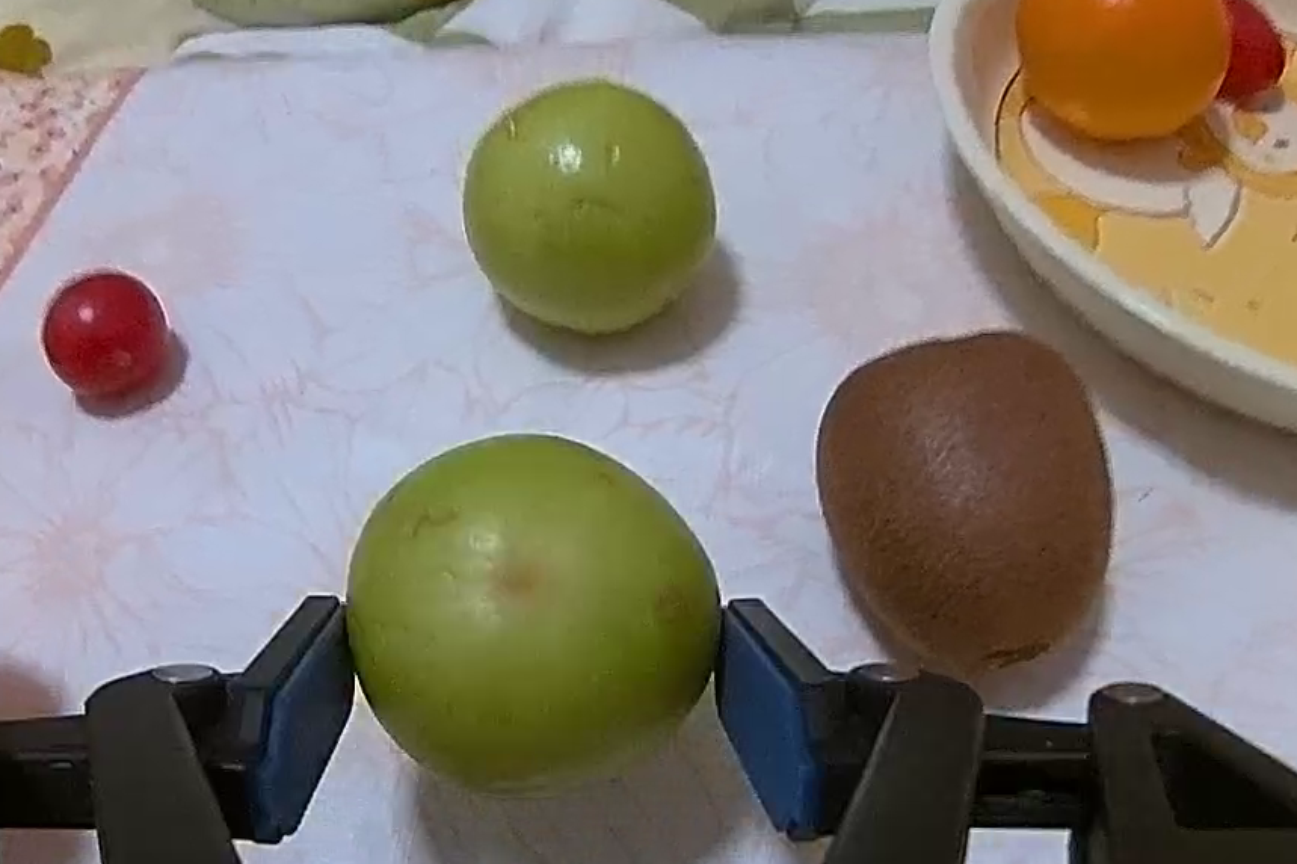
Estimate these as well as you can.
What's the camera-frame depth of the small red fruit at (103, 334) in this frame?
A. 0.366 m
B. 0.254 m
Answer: B.
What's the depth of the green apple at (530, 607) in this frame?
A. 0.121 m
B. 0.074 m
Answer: A.
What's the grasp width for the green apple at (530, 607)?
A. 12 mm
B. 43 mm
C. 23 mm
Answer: B.
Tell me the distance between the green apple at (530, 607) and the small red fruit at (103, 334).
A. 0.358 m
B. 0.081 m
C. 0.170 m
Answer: C.
